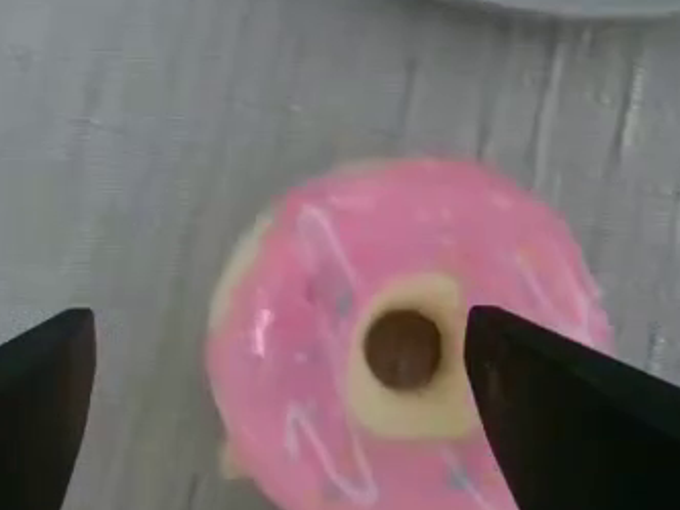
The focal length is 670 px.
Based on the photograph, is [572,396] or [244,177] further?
[244,177]

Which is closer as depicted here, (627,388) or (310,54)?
(627,388)

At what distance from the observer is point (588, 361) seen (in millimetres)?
89

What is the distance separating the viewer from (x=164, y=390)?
0.492ft

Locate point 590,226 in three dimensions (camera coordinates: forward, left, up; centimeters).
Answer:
(16.6, -5.7, 0.7)

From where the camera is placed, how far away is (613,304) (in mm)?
165

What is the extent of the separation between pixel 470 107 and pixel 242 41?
0.057 m

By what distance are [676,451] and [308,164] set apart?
0.345ft

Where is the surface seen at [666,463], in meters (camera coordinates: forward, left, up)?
(0.071, -0.031, -0.020)

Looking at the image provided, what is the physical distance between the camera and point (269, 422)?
0.415 ft

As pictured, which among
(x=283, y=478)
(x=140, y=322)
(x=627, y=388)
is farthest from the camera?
(x=140, y=322)

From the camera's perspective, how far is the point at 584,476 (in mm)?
83

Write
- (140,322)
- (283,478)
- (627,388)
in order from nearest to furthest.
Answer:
(627,388) → (283,478) → (140,322)

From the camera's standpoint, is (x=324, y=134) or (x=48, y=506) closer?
(x=48, y=506)

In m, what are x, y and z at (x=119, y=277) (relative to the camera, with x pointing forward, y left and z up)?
(0.150, 0.052, -0.005)

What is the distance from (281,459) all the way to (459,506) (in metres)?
0.034

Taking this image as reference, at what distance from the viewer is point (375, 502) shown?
12.7 centimetres

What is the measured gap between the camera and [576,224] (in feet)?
0.543

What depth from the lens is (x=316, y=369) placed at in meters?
0.127

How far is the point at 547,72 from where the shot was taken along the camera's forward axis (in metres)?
0.168

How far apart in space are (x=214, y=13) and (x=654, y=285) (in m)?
0.122

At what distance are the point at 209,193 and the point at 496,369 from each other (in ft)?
0.266

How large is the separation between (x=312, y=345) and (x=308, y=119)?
0.192 ft
